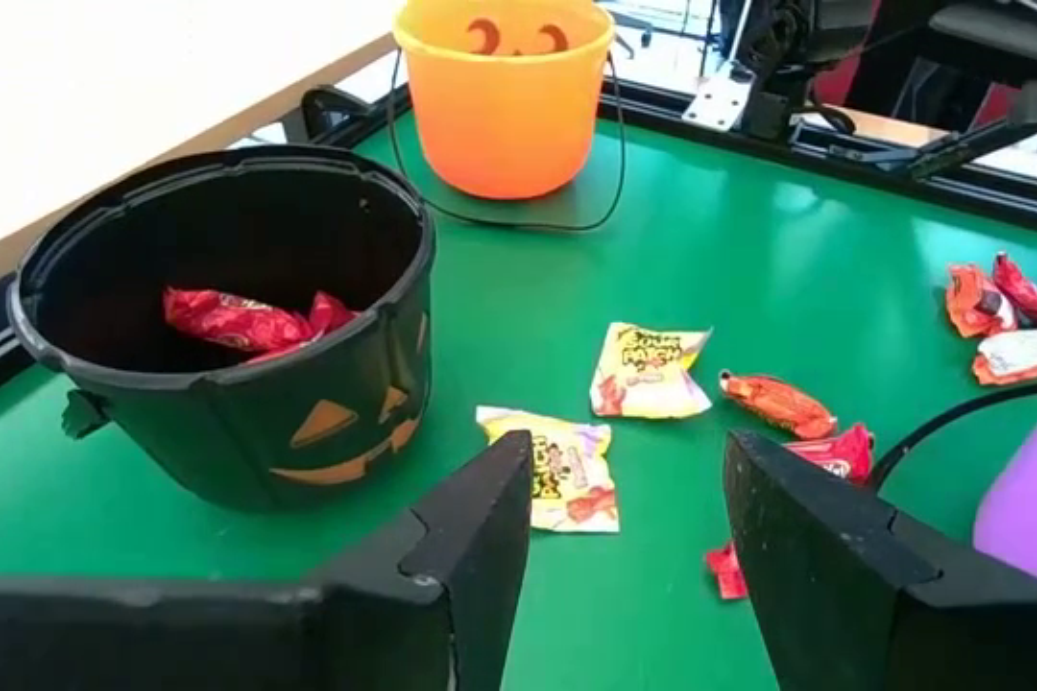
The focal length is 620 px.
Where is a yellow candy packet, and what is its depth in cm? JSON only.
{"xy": [573, 482], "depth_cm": 33.8}
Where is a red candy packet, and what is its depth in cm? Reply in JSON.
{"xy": [231, 319], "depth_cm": 35.5}
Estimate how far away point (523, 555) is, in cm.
9.4
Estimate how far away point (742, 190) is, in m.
0.58
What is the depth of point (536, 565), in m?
0.32
